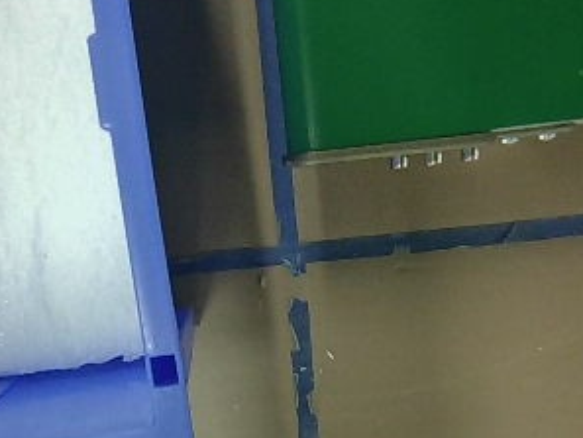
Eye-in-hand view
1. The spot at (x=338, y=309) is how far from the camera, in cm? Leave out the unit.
43.3
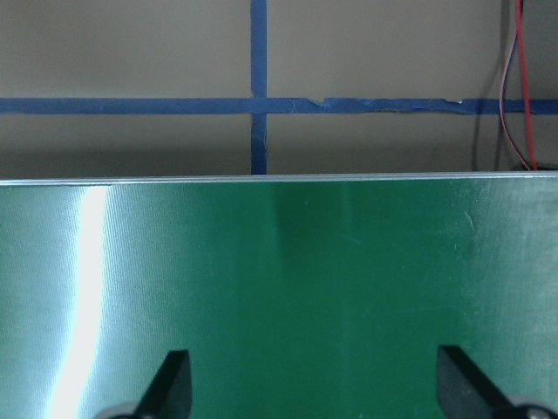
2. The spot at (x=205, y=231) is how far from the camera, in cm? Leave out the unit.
20.4
